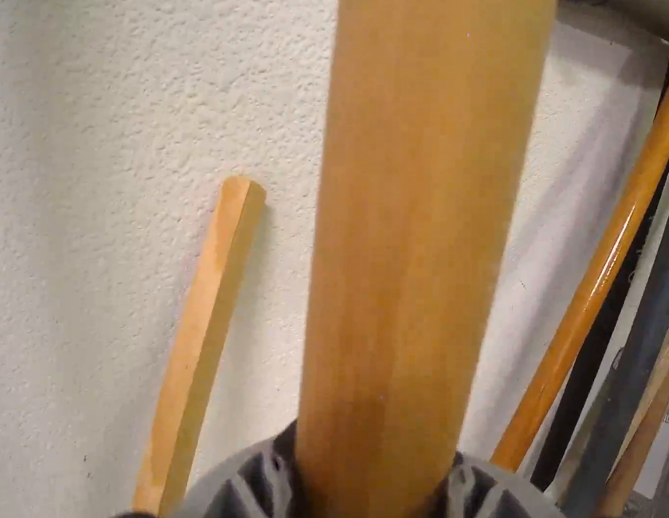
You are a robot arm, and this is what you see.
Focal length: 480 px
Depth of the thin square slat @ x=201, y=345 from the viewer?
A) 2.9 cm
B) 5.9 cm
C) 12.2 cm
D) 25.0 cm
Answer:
D) 25.0 cm
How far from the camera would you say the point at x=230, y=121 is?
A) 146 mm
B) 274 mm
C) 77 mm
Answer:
B) 274 mm
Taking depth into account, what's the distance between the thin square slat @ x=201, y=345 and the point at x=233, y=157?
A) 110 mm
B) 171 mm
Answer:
A) 110 mm
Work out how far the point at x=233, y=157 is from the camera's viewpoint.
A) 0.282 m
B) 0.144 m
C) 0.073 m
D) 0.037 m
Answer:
A) 0.282 m
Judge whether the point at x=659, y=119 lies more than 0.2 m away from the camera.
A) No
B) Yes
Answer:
B) Yes
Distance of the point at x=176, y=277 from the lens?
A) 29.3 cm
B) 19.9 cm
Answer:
A) 29.3 cm
